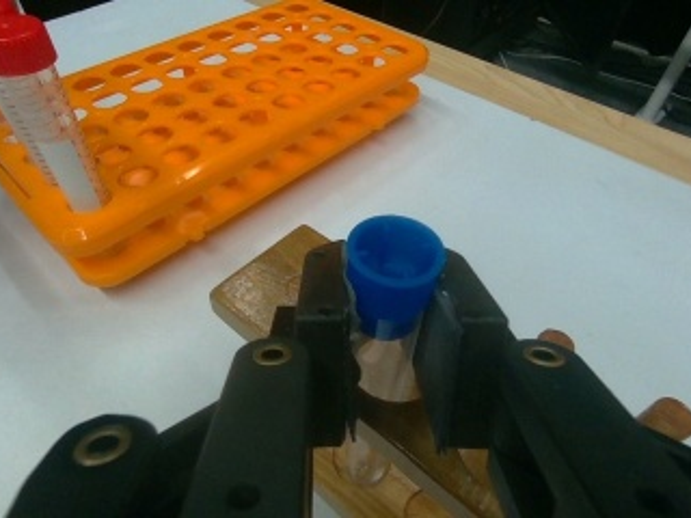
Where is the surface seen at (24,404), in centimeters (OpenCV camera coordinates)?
(-12.8, 5.8, 18.3)

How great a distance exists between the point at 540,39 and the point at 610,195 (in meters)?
1.883

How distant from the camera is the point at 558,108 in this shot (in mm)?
384

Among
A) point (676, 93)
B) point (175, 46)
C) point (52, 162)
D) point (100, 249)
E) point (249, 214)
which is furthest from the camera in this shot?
point (676, 93)

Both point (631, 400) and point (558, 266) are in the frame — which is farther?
point (558, 266)

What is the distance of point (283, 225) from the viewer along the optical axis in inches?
10.01

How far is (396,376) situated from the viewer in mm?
83

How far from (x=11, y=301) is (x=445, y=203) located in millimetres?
227

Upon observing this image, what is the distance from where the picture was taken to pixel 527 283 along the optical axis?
234mm

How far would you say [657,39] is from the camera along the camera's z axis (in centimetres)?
175.0

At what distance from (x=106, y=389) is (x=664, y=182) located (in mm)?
327

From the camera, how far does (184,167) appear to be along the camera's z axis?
209mm

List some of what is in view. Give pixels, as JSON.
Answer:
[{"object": "blue-capped tube", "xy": [391, 283]}]

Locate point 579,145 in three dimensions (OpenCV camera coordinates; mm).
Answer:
(156, -75, 314)

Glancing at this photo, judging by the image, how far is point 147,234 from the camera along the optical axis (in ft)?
0.699

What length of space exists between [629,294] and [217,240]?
0.685 feet

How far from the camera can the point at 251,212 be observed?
0.260 metres

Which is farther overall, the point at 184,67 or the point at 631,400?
the point at 184,67
